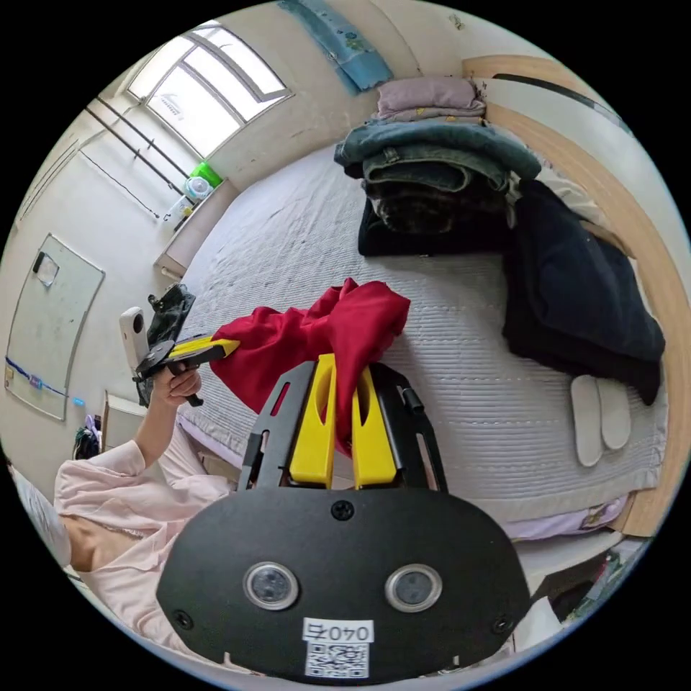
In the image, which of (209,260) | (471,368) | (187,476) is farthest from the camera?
(209,260)

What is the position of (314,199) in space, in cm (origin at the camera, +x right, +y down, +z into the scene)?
(-14.4, -67.5, 73.9)

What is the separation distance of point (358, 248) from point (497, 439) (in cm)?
49.0

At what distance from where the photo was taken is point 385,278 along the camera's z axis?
41.9 cm

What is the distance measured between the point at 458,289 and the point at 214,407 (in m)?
0.687

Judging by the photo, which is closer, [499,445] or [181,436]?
[499,445]

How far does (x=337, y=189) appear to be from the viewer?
697 millimetres

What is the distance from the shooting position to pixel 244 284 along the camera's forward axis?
0.686 metres

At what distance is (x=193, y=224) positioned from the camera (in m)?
1.322

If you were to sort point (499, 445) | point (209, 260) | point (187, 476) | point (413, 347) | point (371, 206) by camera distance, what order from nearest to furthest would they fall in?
point (499, 445), point (413, 347), point (371, 206), point (187, 476), point (209, 260)

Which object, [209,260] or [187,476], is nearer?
[187,476]

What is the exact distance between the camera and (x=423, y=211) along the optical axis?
0.984 feet

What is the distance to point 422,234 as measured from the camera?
34.9cm

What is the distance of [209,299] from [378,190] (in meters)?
0.860

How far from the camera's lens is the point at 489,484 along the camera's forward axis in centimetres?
21.2

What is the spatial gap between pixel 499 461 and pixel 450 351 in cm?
19.2

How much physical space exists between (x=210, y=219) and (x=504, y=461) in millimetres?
2473

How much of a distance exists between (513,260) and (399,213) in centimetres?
23.7

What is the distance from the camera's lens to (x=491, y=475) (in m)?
0.216

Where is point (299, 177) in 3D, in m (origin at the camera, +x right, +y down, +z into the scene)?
(-0.318, -1.149, 1.010)

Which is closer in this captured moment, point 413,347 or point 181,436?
point 413,347

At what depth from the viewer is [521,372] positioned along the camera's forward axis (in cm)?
24.5

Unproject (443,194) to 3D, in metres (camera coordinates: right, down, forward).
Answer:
(0.159, -0.260, 0.250)
